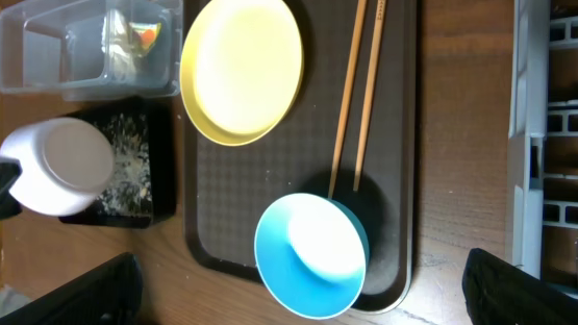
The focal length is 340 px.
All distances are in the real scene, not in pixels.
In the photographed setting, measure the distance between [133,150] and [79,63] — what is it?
219 millimetres

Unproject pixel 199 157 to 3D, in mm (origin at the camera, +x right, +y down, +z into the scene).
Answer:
(-119, -6, 454)

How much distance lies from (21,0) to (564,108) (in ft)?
3.205

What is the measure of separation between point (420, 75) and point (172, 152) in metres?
0.341

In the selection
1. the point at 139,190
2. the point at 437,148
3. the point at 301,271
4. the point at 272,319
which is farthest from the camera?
the point at 139,190

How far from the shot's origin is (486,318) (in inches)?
3.33

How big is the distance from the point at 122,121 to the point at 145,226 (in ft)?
0.578

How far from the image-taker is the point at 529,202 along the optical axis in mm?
183

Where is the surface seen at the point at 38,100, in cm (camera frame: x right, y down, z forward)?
(-51.4, -12.7, 69.4)

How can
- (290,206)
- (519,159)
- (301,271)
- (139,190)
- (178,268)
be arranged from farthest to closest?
(139,190) > (178,268) > (301,271) > (290,206) > (519,159)

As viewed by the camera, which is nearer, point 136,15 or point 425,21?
point 425,21

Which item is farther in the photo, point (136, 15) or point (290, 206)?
point (136, 15)

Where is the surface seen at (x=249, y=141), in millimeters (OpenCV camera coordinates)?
(-45, -25, 390)

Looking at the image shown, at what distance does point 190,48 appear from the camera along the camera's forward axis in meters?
0.431

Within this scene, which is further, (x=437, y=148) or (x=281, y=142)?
(x=281, y=142)

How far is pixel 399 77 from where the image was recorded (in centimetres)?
31.1

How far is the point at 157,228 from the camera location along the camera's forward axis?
0.507 metres

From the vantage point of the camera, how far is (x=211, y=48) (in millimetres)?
428

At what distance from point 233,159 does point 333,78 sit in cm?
16.1

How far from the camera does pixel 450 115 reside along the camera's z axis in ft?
0.957

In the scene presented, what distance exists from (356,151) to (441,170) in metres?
0.080

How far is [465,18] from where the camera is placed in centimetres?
28.3

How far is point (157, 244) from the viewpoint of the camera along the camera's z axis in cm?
50.8
